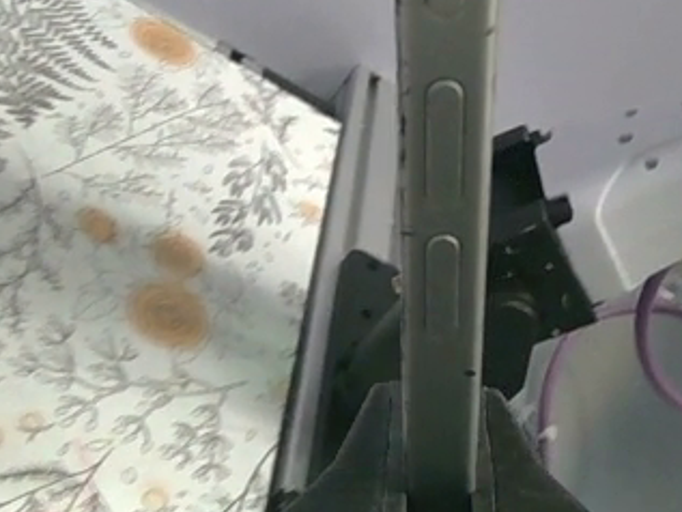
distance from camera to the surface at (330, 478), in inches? about 4.0 inches
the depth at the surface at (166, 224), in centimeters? about 47.7 centimeters
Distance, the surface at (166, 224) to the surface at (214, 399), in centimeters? about 10.3 centimeters
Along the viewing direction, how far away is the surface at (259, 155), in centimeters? about 56.0 centimeters
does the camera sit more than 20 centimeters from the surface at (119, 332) yes
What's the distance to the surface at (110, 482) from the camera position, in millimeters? about 365 millimeters
